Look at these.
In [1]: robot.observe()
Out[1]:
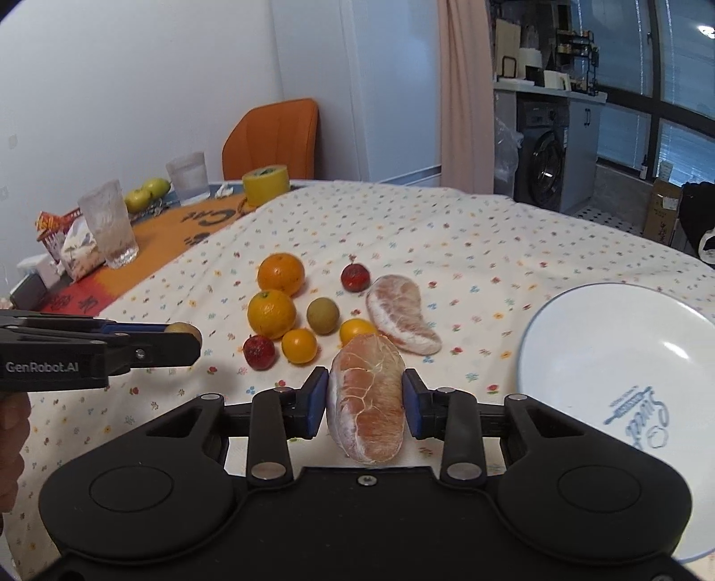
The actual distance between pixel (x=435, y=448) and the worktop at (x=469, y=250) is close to 0.226 meters.
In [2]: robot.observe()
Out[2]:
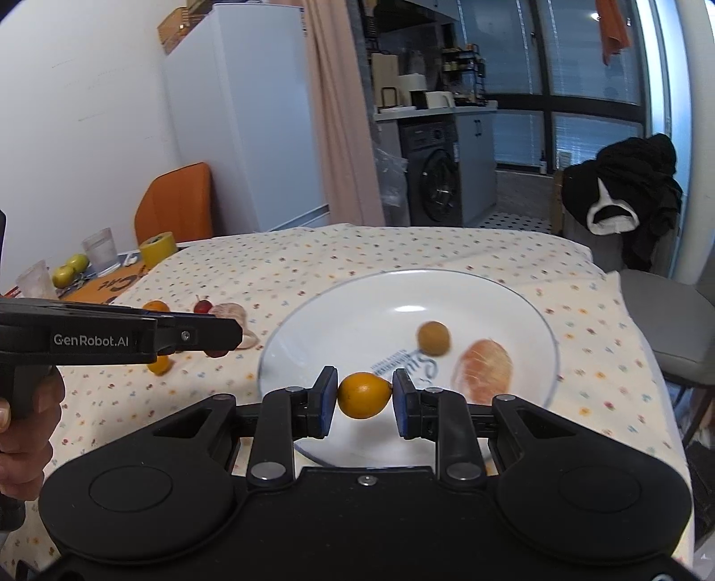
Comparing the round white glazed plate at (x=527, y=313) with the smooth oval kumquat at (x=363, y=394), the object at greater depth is the round white glazed plate.
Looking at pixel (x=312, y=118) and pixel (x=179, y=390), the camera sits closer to pixel (x=179, y=390).
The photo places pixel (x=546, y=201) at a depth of 2.256 meters.
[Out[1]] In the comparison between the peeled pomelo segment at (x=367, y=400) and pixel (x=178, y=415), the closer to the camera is pixel (x=178, y=415).
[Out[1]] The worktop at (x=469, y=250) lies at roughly 0.337 meters from the camera.
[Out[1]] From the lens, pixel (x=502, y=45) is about 1.139 meters away.
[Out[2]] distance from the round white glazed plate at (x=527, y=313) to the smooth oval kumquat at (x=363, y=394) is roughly 0.164 meters
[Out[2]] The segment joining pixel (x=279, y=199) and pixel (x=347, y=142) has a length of 0.366 meters.
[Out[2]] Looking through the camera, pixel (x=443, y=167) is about 1.829 meters away.
